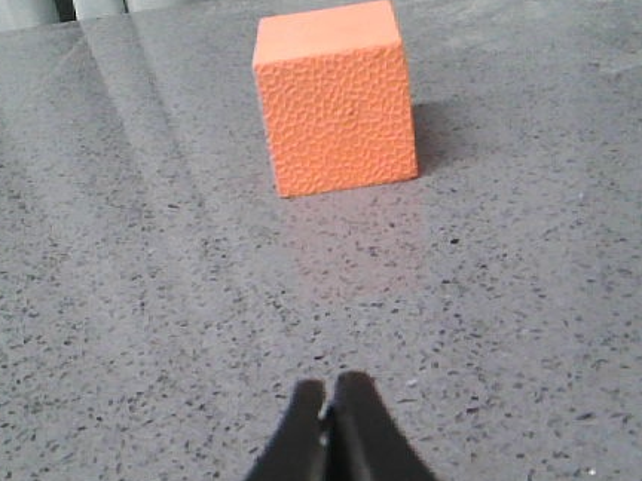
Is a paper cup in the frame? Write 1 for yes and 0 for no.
0
